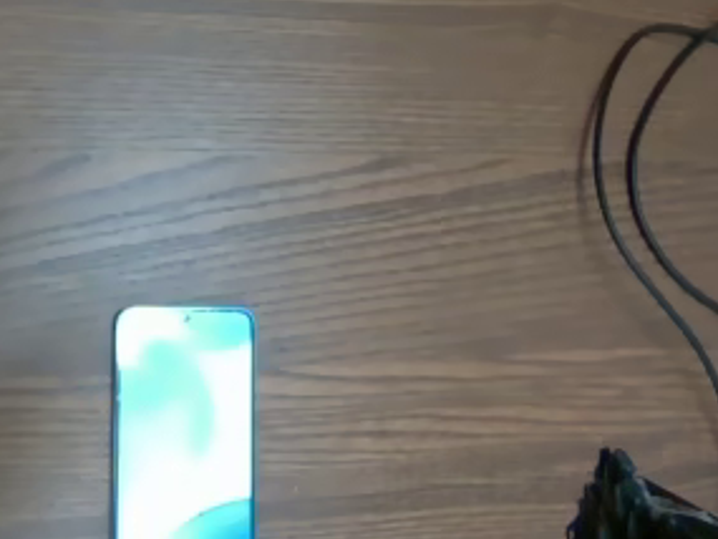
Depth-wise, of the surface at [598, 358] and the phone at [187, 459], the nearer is the phone at [187, 459].
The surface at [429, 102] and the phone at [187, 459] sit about 0.255 metres from each other.
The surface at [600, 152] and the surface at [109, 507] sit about 0.374 metres from each other.
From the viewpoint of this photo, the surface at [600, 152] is 0.560 metres away.
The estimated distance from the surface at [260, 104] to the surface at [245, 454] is 0.196 metres.
